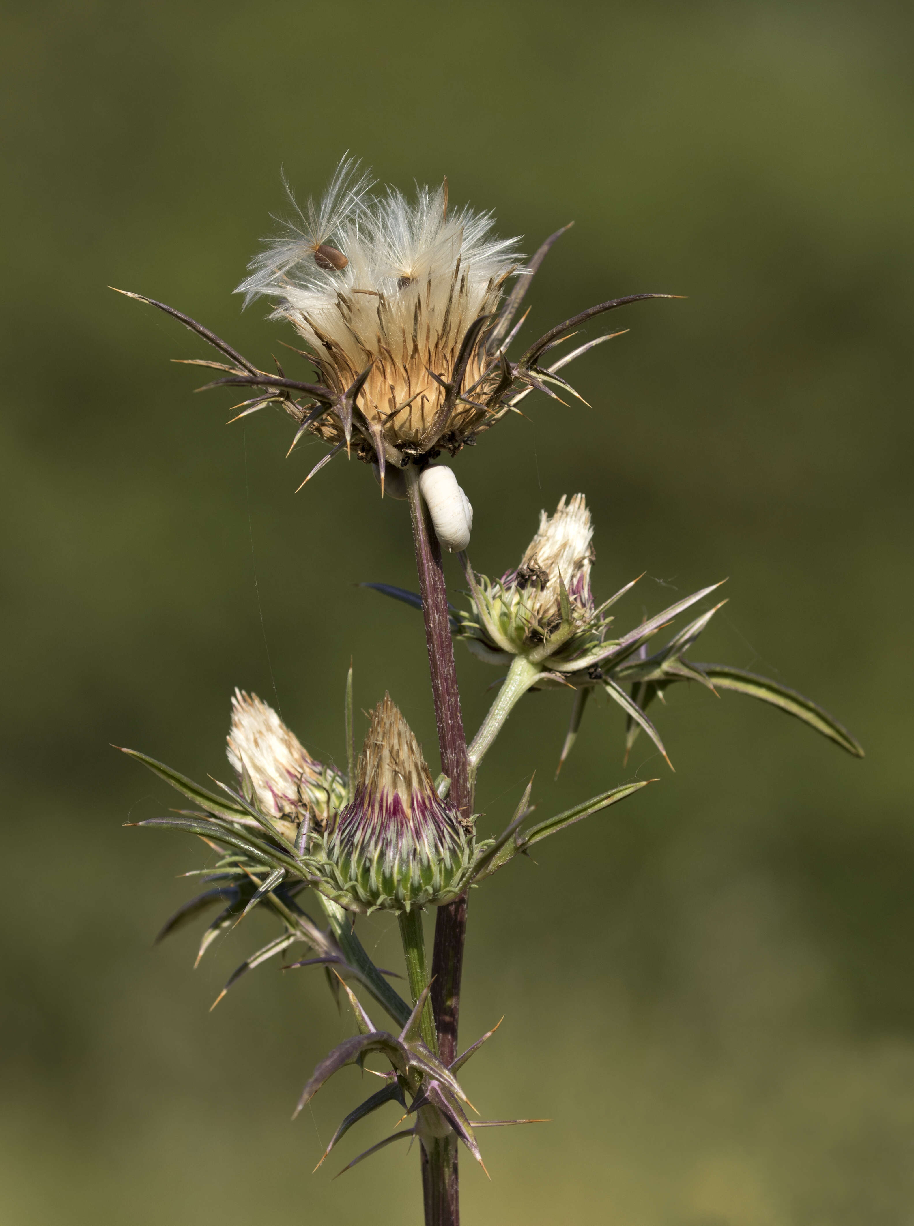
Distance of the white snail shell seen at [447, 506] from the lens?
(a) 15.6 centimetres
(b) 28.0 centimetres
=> a
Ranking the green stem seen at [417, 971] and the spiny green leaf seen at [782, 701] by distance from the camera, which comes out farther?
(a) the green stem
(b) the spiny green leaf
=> b
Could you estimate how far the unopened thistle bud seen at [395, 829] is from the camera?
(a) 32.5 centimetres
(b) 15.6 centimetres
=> b
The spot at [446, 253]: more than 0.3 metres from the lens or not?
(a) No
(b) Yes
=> a
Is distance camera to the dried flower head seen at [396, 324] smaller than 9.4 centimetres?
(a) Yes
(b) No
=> b
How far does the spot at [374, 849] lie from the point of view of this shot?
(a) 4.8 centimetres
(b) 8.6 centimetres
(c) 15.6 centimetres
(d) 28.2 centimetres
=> c
